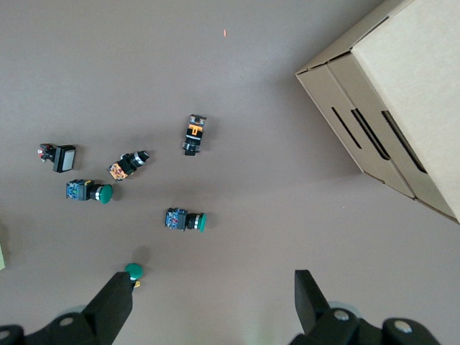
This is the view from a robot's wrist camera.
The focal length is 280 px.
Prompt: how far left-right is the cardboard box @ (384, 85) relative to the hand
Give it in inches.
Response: 6.6 to the right

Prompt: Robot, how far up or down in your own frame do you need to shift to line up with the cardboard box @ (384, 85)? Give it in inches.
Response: 5.3 up

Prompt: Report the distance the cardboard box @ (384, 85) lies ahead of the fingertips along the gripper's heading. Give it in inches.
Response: 5.1

